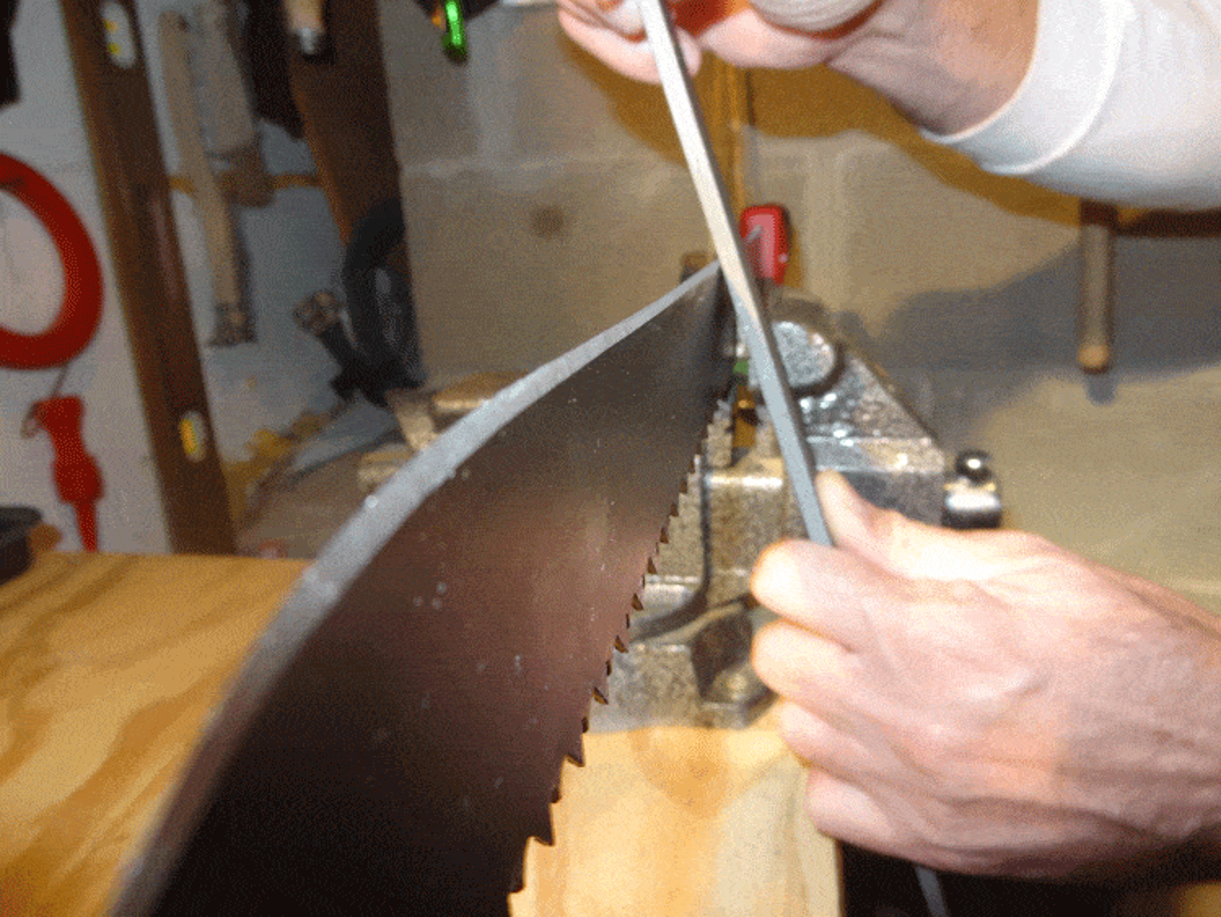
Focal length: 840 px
Based on the photo, the length of the wall-mounted tool seen at 204,186 is estimated at 0.365 meters.
Of the pair the wall-mounted tool seen at 204,186 and the hanging tool seen at 72,461, the one farther out is the wall-mounted tool.
As far as I can tell, the metal vise body seen at 764,513 is 0.402 meters from the camera.
The maximum extent of the hanging tool seen at 72,461 is roughly 0.139 meters.
The real width of the metal vise body seen at 764,513 is roughly 0.141 meters.
